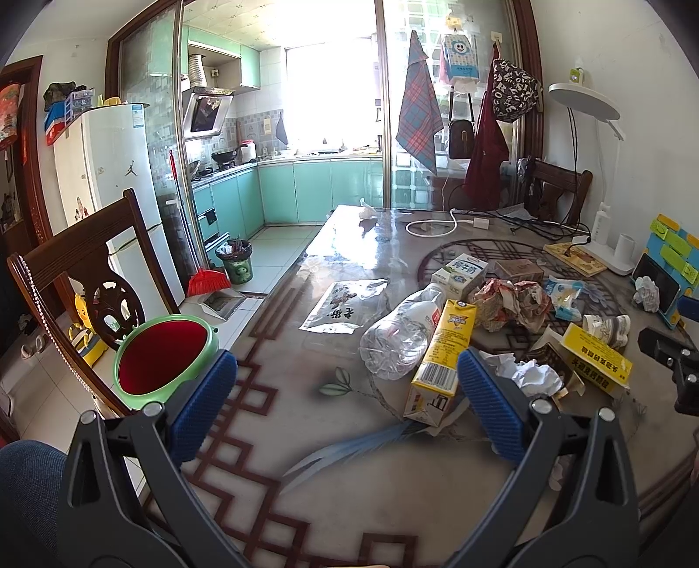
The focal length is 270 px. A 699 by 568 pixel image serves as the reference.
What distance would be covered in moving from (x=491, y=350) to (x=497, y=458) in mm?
145

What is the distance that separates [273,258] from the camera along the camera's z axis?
7.522ft

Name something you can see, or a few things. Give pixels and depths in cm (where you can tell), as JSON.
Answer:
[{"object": "crushed clear bottle", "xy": [402, 332]}, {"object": "silver foil bag", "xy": [345, 304], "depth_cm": 34.6}, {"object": "patterned table", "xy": [306, 437], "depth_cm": 21.3}, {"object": "red liner", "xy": [164, 356], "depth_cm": 50.3}, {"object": "wooden chair", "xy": [83, 271]}, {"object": "yellow drink carton", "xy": [441, 363], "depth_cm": 21.1}]

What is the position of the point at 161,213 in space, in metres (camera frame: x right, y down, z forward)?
(-1.299, -0.425, 1.514)

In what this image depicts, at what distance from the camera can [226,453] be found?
19.0 cm

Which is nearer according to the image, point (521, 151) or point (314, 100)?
point (521, 151)

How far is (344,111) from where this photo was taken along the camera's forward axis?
272.0cm

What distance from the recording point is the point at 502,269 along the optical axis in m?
0.424

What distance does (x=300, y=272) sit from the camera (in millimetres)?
484

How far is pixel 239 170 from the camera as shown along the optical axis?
236.1 cm

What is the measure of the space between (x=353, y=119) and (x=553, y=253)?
9.402 ft

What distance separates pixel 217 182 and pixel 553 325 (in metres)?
2.433

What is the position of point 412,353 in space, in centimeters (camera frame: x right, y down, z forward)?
(6.1, 7.5, 24.4)

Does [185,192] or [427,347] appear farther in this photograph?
[185,192]

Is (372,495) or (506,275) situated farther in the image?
(506,275)

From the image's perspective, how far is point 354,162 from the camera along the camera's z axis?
255.5 centimetres

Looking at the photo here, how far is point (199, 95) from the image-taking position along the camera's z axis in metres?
1.828

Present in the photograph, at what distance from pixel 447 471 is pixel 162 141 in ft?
6.584
